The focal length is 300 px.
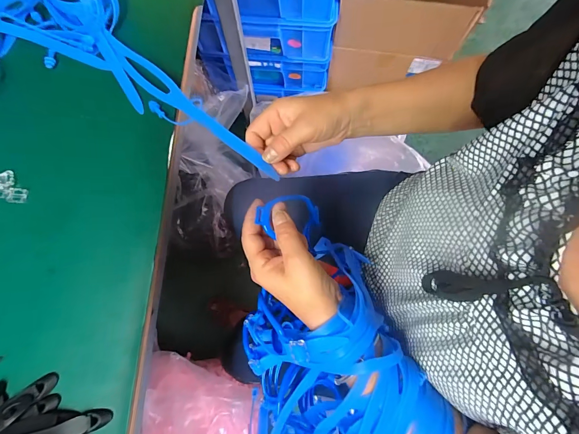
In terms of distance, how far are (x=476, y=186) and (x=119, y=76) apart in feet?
1.347

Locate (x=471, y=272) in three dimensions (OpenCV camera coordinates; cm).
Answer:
(14.9, 4.6, 24.9)

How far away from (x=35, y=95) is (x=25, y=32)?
8.1 cm

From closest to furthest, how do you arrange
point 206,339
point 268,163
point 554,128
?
point 554,128 → point 268,163 → point 206,339

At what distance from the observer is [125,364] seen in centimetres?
30.5

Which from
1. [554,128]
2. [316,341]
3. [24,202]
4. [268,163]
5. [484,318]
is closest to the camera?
[554,128]

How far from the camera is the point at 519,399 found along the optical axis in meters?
0.197

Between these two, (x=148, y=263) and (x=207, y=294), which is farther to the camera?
(x=207, y=294)

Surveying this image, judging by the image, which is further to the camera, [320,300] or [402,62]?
[402,62]

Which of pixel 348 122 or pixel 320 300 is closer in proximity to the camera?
pixel 320 300

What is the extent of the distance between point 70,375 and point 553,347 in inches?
15.89

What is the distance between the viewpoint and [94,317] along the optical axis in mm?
320

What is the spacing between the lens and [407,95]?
1.101 ft

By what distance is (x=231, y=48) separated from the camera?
0.778 metres

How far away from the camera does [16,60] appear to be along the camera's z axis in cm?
38.0

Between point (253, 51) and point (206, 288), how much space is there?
748mm

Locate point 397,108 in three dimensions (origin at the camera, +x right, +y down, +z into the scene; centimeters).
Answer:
(11.9, -11.9, 33.4)

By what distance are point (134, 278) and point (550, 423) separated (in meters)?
0.357

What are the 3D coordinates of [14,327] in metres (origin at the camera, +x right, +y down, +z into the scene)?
(-0.286, 0.115, 0.317)

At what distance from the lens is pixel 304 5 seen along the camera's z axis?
723 millimetres

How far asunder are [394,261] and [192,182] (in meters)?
0.731

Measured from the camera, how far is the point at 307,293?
262 millimetres

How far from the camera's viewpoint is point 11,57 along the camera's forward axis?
0.381m
